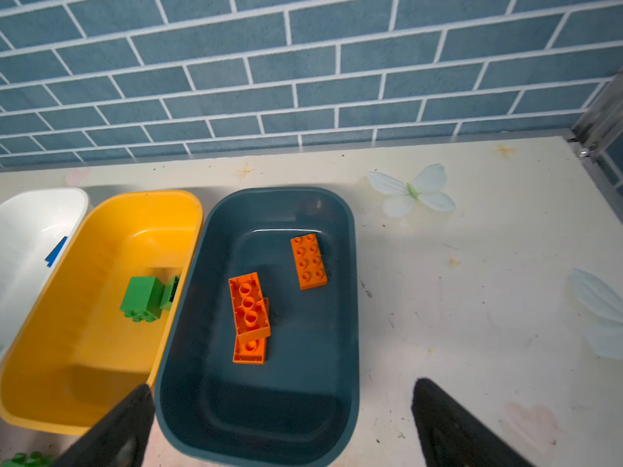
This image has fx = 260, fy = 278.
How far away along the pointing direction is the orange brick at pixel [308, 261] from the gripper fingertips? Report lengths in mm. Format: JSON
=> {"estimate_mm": 208}
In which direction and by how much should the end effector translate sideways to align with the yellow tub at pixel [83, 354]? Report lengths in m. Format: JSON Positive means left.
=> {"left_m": 0.229}
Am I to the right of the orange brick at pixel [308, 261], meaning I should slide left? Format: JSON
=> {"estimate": false}
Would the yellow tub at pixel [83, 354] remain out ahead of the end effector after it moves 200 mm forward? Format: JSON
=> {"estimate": false}
